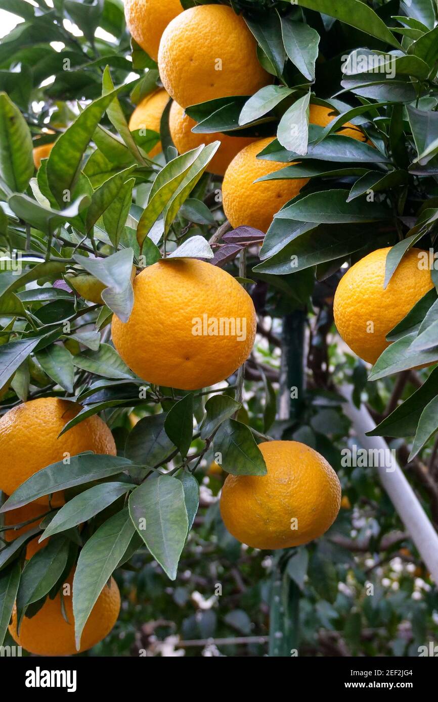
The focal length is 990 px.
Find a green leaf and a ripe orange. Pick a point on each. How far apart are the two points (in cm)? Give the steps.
Green leaf: pixel (98, 566), depth ≈ 56.1 cm
Ripe orange: pixel (185, 324), depth ≈ 57.2 cm
Offset across the image ≈ 14.6 cm
Depth offset = 57.2 - 56.1 = 1.1 cm
Distance = √(offset across the image² + depth offset²) = √(14.6² + 1.1²) = 14.6 cm
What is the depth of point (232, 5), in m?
0.67
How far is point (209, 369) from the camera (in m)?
0.59
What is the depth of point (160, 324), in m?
0.57
